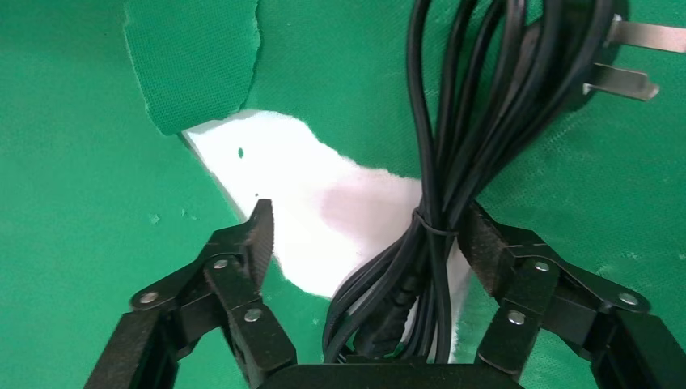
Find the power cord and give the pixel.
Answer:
(452, 161)

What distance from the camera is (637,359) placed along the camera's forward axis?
81 millimetres

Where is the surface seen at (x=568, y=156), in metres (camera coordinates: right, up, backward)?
(0.092, 0.017, -0.144)

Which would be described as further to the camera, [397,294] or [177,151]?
[177,151]

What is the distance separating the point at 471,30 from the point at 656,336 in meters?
0.114

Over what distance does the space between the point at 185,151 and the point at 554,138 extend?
17.9 cm

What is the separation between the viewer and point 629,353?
0.084m

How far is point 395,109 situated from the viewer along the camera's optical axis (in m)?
0.156

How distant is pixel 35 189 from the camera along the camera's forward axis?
23.3 cm

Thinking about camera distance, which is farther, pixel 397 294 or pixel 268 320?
pixel 397 294

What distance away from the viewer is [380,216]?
0.172 meters

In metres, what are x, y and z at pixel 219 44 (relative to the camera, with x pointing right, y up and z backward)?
(-0.057, 0.070, -0.160)

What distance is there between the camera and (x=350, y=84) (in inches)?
6.22

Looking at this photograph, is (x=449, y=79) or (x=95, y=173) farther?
(x=95, y=173)

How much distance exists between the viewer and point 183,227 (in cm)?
20.6

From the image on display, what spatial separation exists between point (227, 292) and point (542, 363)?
158mm

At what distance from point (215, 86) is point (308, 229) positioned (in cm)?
8.3

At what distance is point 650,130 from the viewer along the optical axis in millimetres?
134
